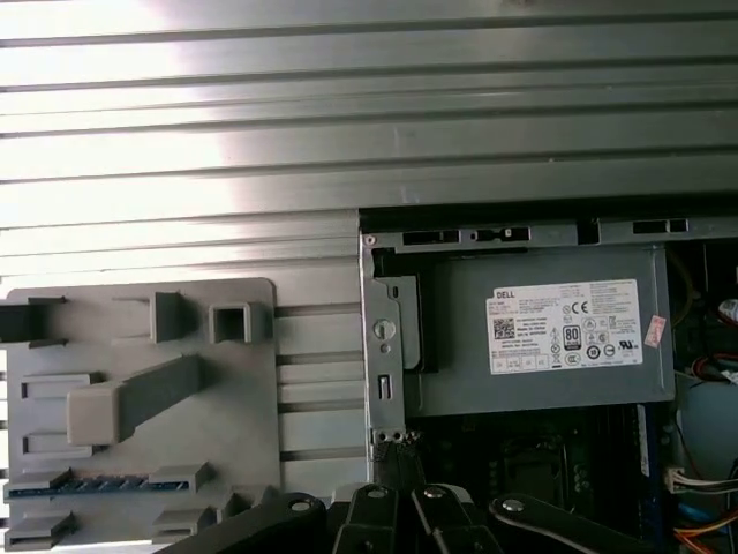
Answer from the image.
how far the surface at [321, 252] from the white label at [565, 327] ~21.3 centimetres.
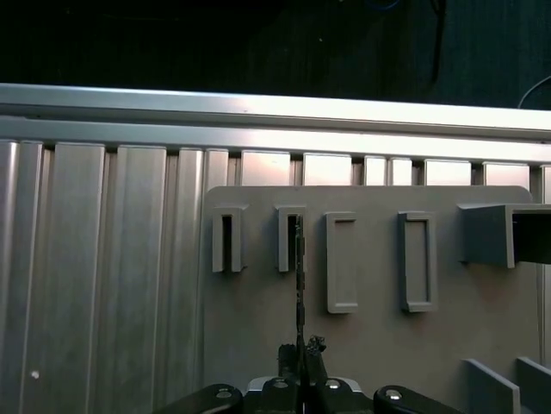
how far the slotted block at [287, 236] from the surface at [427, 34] ~112.5 centimetres.
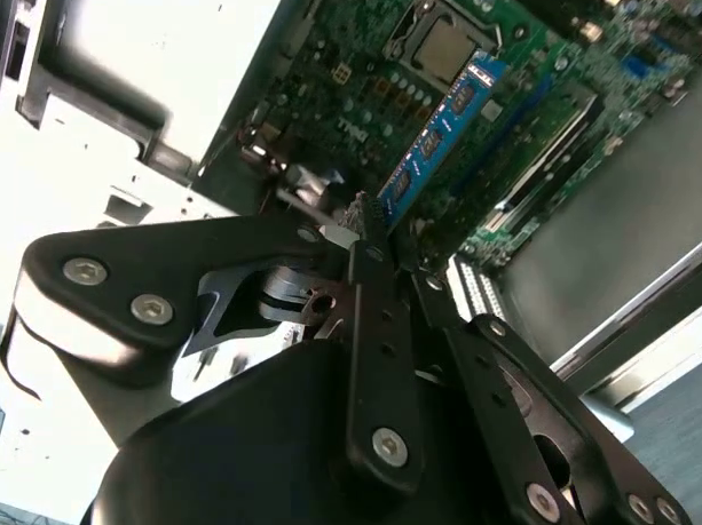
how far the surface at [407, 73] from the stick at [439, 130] ~20.3 centimetres.
